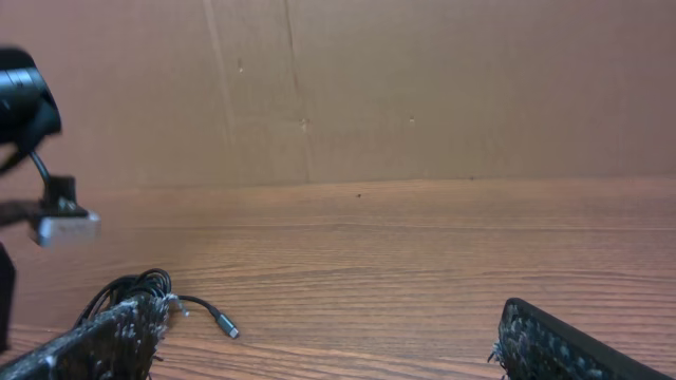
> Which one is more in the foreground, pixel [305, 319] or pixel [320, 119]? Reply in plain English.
Pixel [305, 319], I think.
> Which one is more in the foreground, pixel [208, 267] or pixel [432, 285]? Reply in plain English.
Pixel [432, 285], I think.
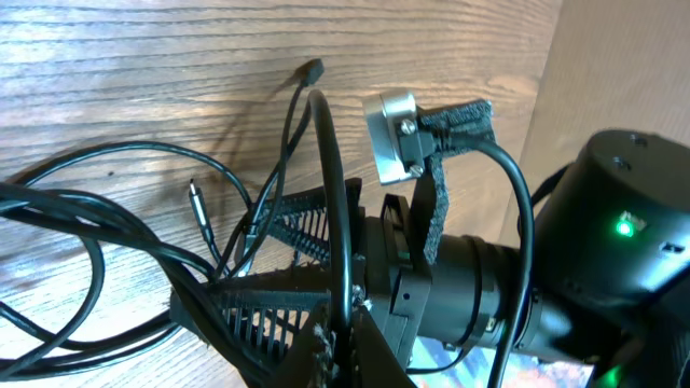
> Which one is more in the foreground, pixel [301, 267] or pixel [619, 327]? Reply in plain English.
Pixel [301, 267], I think.
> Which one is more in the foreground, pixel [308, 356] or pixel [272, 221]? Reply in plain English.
Pixel [308, 356], I think.
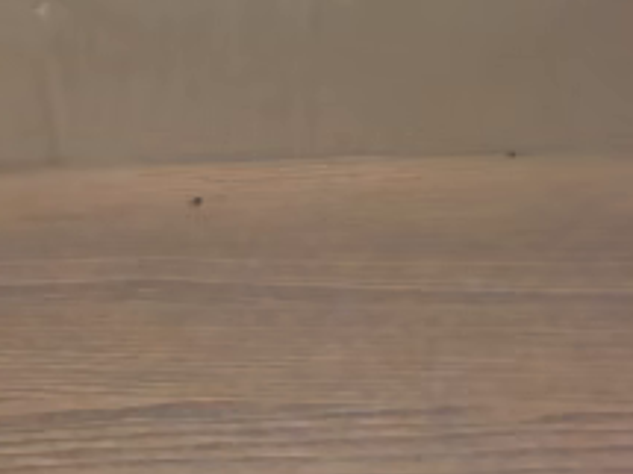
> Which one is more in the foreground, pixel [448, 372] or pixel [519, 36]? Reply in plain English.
Pixel [448, 372], I think.
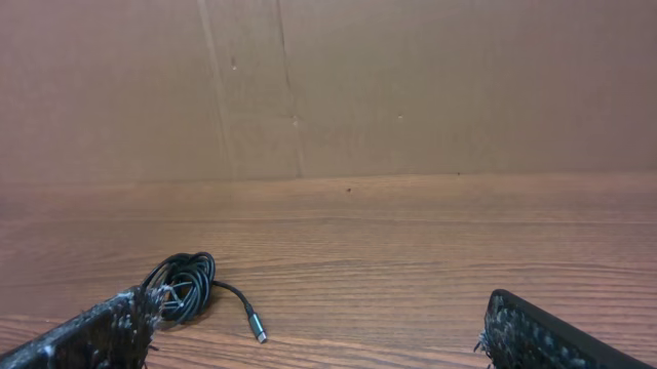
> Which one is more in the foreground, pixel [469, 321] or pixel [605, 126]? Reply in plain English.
Pixel [469, 321], I think.
